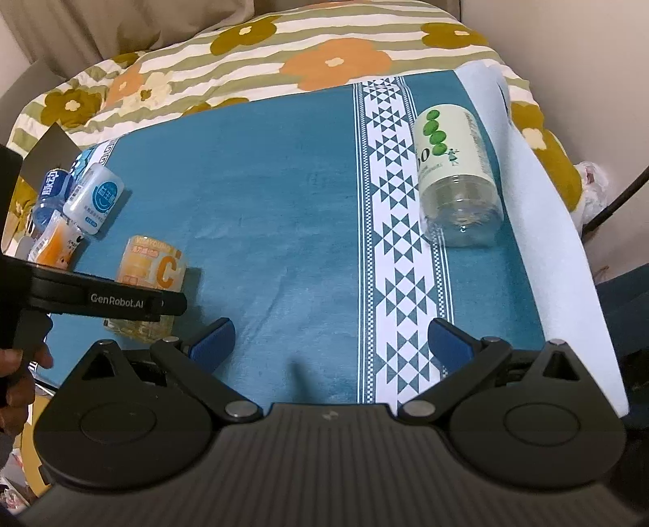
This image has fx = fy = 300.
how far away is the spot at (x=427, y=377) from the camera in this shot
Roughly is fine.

Roughly 0.19m.

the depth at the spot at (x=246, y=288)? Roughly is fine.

Roughly 0.24m.

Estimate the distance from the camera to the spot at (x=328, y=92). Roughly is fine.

Roughly 0.35m.

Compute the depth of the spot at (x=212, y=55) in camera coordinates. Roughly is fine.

Roughly 0.84m.

